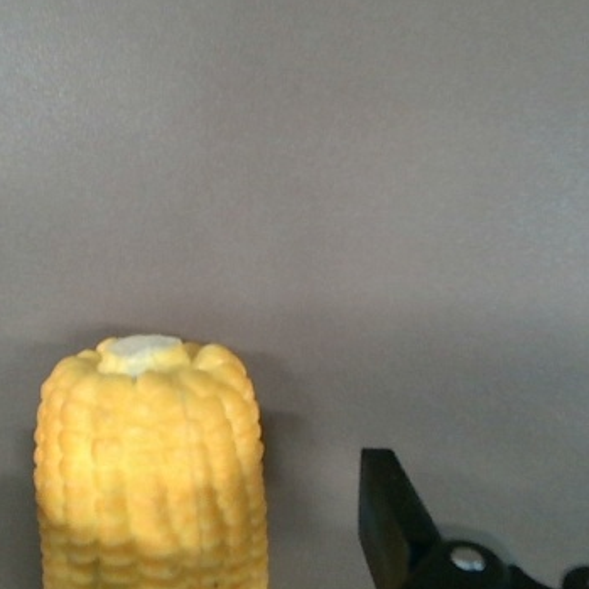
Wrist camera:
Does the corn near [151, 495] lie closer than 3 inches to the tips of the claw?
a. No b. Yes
b.
